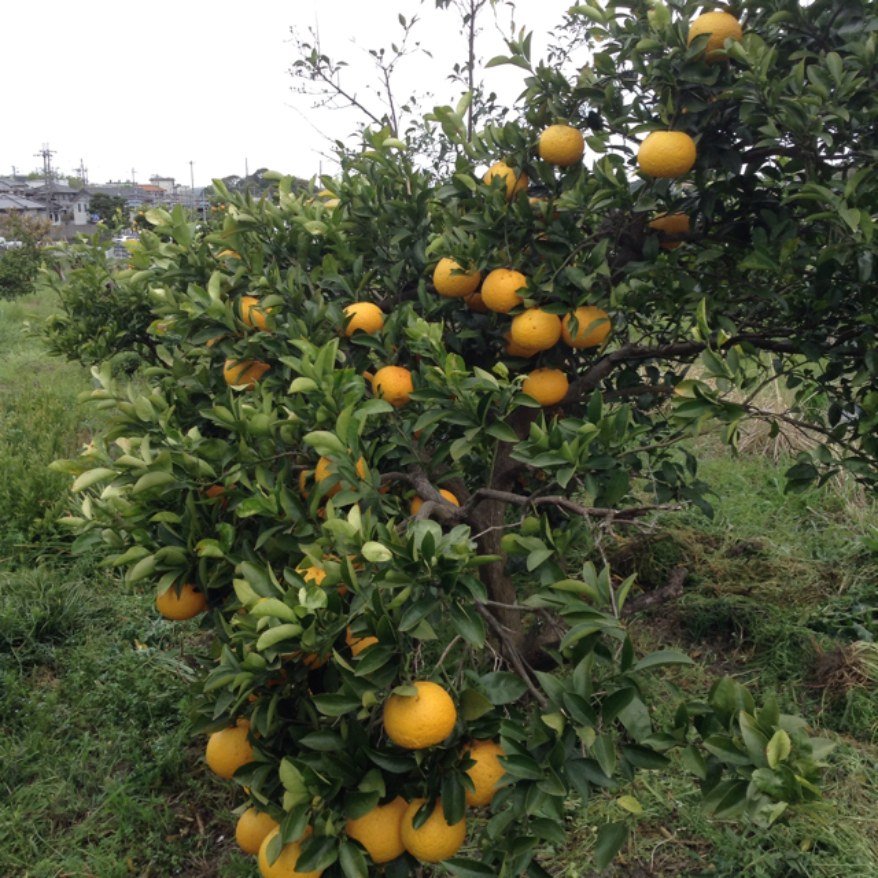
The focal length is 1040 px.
**Question:** How wide is the yellow citrus fruit at x=420, y=716, so I know how far to open the claw?
**Answer:** 0.10 metres.

**Question:** How far is the yellow citrus fruit at x=420, y=716 from me, looking through this camera?
**Answer:** 1.37 metres.

**Question:** For this image, determine the depth of the green leaf at x=661, y=660.
**Answer:** 1.35 metres.

